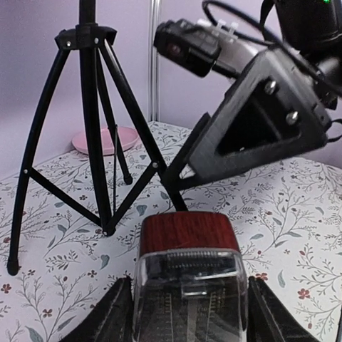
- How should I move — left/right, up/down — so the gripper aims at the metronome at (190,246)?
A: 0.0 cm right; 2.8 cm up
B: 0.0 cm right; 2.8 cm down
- A: 0.0 cm right; 2.8 cm up
